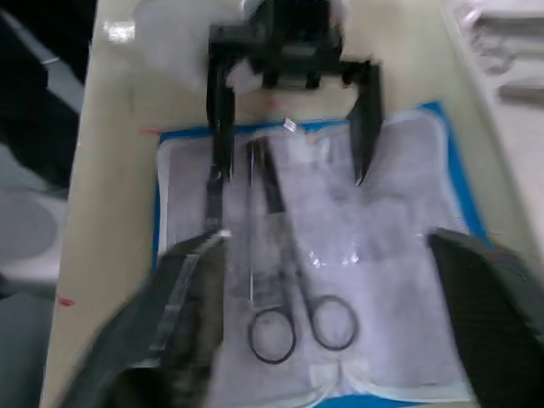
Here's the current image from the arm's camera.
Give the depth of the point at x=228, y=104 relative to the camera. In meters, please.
0.228 m

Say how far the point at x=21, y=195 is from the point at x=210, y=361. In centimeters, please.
37.6 cm

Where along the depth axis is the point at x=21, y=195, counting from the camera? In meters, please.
0.378 m

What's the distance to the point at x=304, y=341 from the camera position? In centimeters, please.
19.1 cm

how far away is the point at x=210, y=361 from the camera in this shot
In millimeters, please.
76 mm

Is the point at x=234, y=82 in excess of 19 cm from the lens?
yes

